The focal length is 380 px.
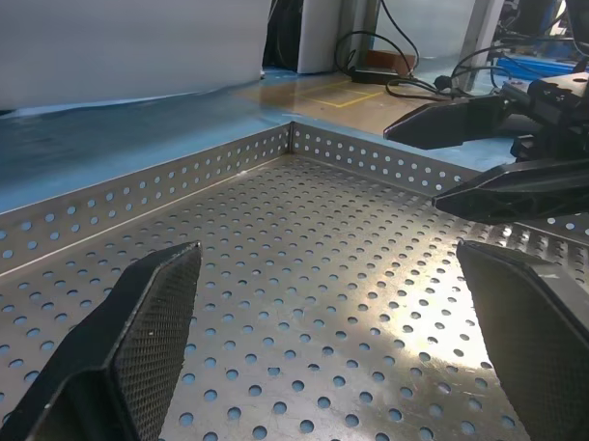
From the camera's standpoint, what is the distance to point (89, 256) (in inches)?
10.58

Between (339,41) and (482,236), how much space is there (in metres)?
0.858

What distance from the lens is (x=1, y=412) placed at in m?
0.163

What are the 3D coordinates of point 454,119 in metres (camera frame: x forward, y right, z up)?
(0.223, 0.093, 0.059)

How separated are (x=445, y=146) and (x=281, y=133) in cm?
25.5

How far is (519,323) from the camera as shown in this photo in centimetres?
7.7

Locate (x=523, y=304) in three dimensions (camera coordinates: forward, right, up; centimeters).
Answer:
(7.6, 4.6, -1.7)

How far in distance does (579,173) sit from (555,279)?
0.379 feet

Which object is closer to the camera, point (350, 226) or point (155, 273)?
point (155, 273)

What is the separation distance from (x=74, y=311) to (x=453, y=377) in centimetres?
21.6

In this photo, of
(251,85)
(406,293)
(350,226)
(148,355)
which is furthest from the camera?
(251,85)

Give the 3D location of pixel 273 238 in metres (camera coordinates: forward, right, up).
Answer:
(0.308, -0.017, -0.015)

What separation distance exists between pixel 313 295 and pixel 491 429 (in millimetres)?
120

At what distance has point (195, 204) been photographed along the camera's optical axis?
34.7cm

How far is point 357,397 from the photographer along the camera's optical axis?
0.186 metres

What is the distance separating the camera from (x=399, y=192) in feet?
1.302

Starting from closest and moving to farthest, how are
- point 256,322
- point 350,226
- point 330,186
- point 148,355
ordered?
point 148,355
point 256,322
point 350,226
point 330,186

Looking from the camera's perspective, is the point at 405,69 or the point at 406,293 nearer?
the point at 406,293

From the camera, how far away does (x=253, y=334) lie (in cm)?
21.7

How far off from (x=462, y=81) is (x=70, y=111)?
82.5cm

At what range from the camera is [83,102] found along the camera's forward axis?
1.959 feet

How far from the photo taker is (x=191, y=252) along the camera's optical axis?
0.299 ft

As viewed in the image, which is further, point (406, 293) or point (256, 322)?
point (406, 293)
